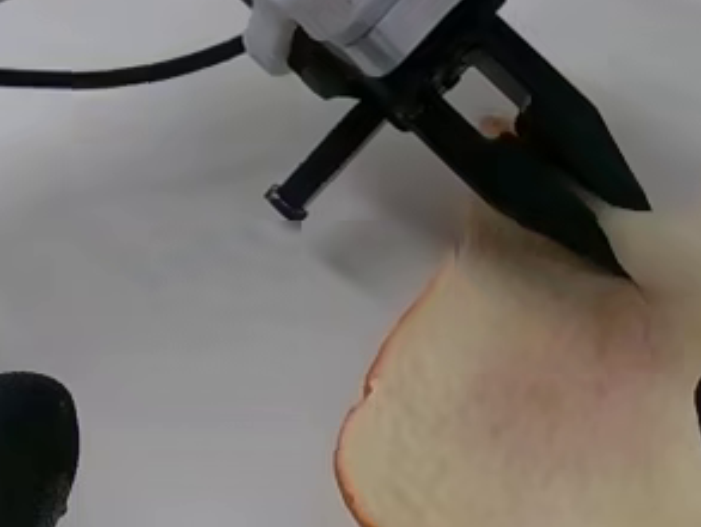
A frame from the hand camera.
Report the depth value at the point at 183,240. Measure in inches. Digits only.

12.5

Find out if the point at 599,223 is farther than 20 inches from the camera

No.

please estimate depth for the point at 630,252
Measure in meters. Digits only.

0.256

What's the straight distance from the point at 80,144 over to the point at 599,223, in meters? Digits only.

0.201

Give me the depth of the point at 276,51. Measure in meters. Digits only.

0.233

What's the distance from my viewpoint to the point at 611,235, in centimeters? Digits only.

25.8

